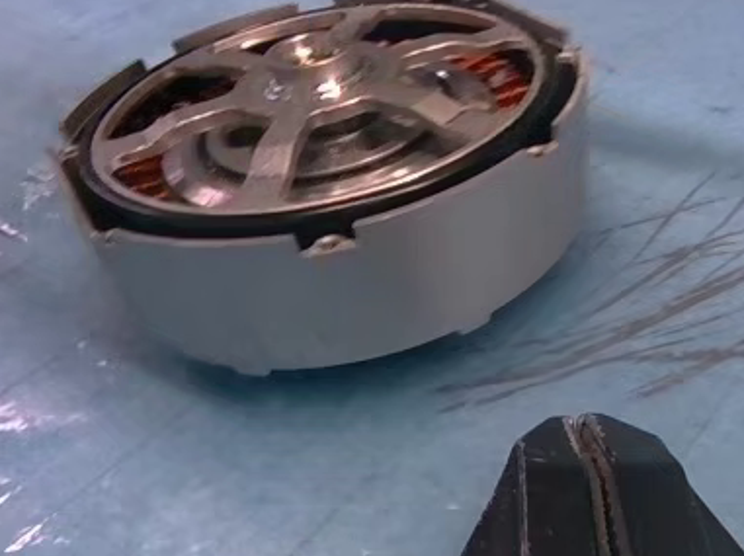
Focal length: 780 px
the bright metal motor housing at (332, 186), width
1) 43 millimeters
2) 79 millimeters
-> 2)
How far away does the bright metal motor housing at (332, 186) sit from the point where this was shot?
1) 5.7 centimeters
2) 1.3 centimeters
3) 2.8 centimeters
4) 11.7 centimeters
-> 4)
